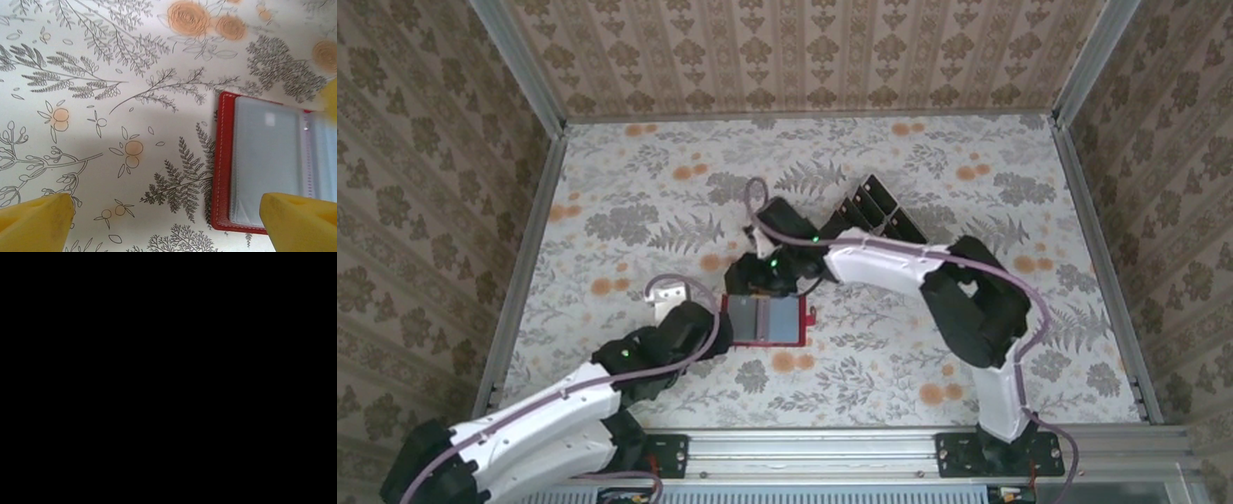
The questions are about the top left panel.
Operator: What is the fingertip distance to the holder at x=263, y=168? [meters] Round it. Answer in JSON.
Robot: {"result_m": 0.09}
